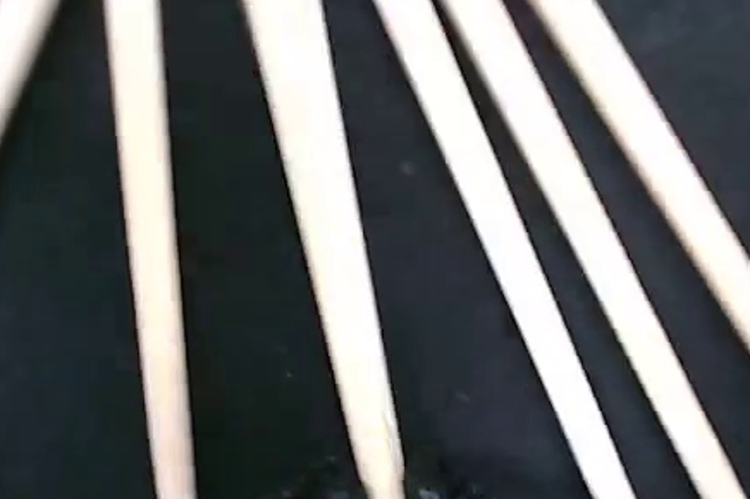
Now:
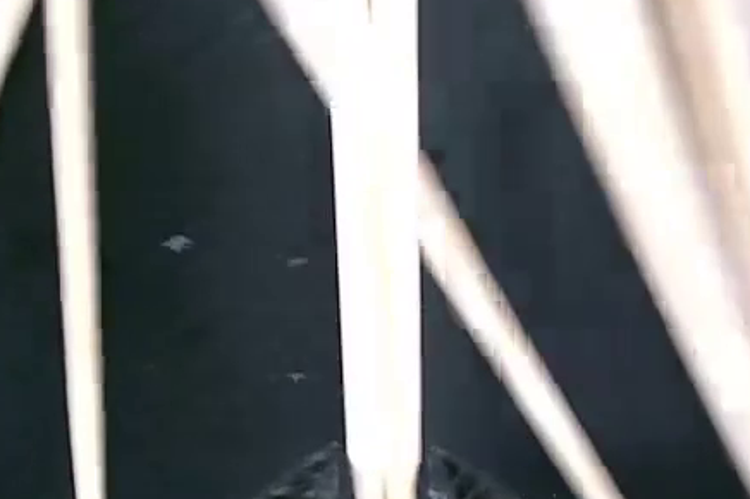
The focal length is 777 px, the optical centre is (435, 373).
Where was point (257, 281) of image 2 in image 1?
[446, 270]
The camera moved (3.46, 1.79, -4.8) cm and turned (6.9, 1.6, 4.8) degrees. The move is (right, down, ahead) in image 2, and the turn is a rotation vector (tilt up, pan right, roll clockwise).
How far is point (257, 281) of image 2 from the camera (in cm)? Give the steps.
Match in image 1: (446, 270)
Lens distortion: small
With the camera's turn undone = (446, 270) rotated by (-6.9, -1.6, -4.8) degrees = (420, 364)
Shift in x = 420 - 257 = 163 px
Pixels from centre = 420 - 435 = -15 px
Depth = (focal length × move right - pixels from centre × move ahead) / shift = (777 × 3.46 - (-15) × (-4.8)) / 163 = (2688.42 - 72) / 163 = 2616.42 / 163 = 16.1 cm
